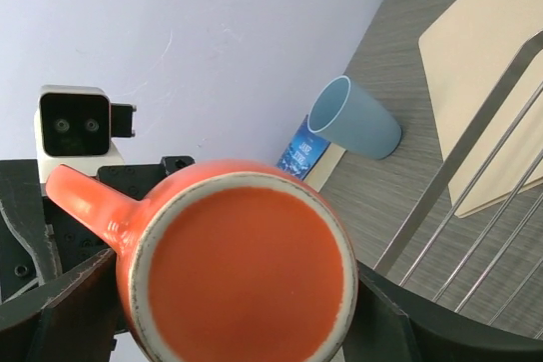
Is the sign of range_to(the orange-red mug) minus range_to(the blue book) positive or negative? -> negative
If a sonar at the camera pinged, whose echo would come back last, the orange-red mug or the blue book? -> the blue book
